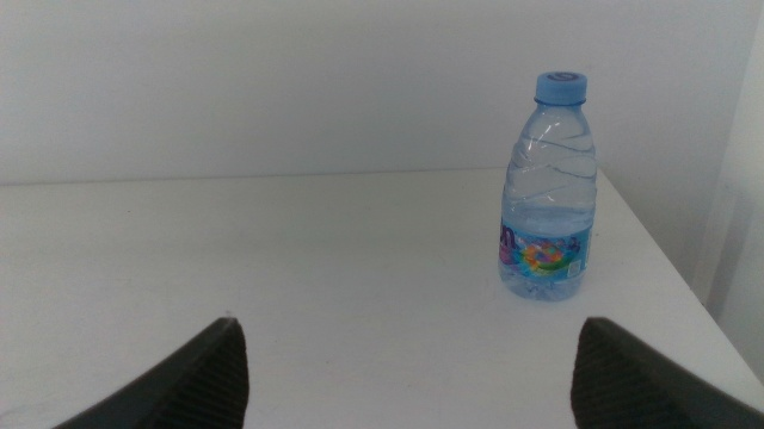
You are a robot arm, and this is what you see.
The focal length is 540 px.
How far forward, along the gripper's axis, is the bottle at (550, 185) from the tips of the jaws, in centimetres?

24.6 centimetres

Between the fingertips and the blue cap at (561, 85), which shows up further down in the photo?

The fingertips

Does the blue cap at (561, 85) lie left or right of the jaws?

Right

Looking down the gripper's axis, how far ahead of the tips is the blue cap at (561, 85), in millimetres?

240 millimetres

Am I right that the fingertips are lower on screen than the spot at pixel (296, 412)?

No

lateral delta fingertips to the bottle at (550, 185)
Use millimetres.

105 millimetres right

